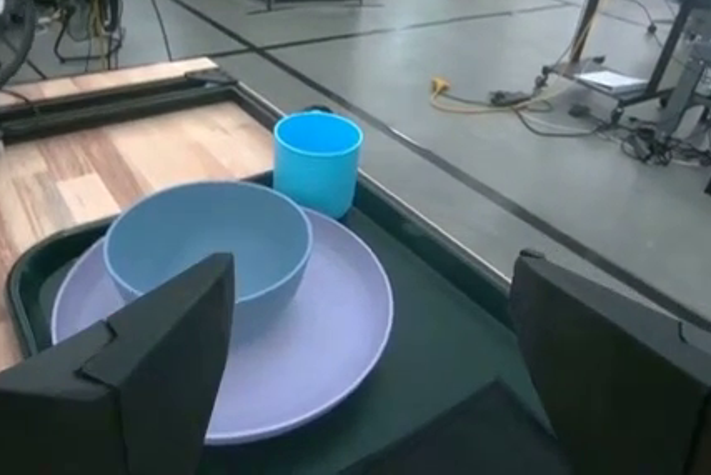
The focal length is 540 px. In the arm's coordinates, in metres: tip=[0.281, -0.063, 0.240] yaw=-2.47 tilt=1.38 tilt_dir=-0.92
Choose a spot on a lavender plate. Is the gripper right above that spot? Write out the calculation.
Lavender plate: at (302, 365)
Spot straight below the gripper: below the image
Error right in the image ≈ 0.001 m
Error up in the image ≈ 0.182 m
Image right, in the arm's axes = (cos(yaw), sin(yaw)) = (cos(-2.47), sin(-2.47)) = (-0.783, -0.622)
Image up, in the arm's axes = (-sin(yaw), cos(yaw)) = (0.622, -0.783)
Move = error right × image right + error up × image up = 0.001 × (-0.783, -0.622) + 0.182 × (0.622, -0.783) = (0.112, -0.143) m
Target = tip + move = (0.281, -0.063) + (0.112, -0.143) = (0.393, -0.206) m
Distance to move = √(0.112² + (-0.143)²) = 0.182 m
Lined up (within 0.02 m)? 0.182 ≥ 0.02, so no
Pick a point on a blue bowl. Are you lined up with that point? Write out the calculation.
Blue bowl: at (202, 219)
Spot straight below the gripper: below the image
Error right in the image ≈ -0.090 m
Error up in the image ≈ 0.292 m
Image right, in the arm's axes = (cos(yaw), sin(yaw)) = (cos(-2.47), sin(-2.47)) = (-0.783, -0.622)
Image up, in the arm's axes = (-sin(yaw), cos(yaw)) = (0.622, -0.783)
Move = error right × image right + error up × image up = -0.090 × (-0.783, -0.622) + 0.292 × (0.622, -0.783) = (0.252, -0.173) m
Target = tip + move = (0.281, -0.063) + (0.252, -0.173) = (0.533, -0.236) m
Distance to move = √(0.252² + (-0.173)²) = 0.306 m
Lined up (within 0.02 m)? 0.306 ≥ 0.02, so no
